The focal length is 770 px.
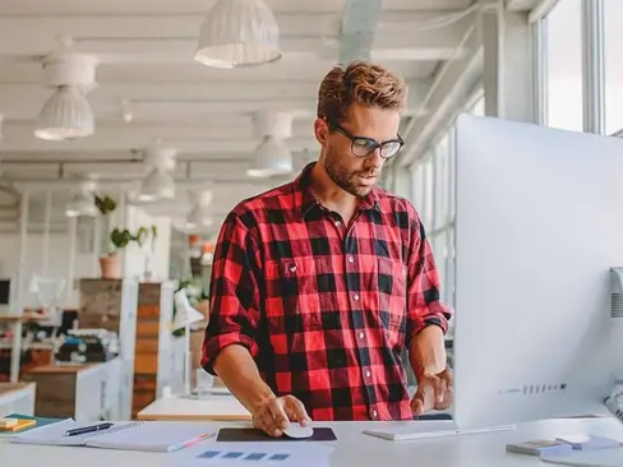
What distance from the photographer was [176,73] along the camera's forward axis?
702 centimetres

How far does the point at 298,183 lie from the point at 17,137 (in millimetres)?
8362

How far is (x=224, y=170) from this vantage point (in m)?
11.7

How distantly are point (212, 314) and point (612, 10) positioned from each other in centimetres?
280

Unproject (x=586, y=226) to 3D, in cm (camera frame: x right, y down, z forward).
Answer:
(44, -1, 124)

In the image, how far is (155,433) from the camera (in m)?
1.37

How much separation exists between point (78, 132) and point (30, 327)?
5899 mm

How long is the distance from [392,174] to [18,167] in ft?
18.7

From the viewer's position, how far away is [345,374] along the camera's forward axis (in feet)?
5.48

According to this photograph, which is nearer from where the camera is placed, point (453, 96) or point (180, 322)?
point (180, 322)

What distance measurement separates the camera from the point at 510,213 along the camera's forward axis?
118cm

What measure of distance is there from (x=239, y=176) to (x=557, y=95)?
7.99 m

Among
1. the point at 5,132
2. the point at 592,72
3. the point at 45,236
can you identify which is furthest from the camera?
the point at 45,236

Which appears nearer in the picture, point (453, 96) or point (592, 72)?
point (592, 72)

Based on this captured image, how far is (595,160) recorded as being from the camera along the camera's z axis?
1268mm

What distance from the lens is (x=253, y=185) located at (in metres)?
12.7

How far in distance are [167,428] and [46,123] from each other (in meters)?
3.92

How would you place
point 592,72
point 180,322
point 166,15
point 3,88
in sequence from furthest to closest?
point 3,88
point 166,15
point 180,322
point 592,72

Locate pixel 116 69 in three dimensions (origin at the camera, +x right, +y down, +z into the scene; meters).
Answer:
(-1.75, -1.47, 6.89)

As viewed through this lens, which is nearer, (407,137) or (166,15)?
(166,15)

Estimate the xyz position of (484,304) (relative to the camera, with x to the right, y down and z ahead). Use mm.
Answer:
(258, 106, 1162)

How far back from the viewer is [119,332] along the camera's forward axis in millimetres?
6552

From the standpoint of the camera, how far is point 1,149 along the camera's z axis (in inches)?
385
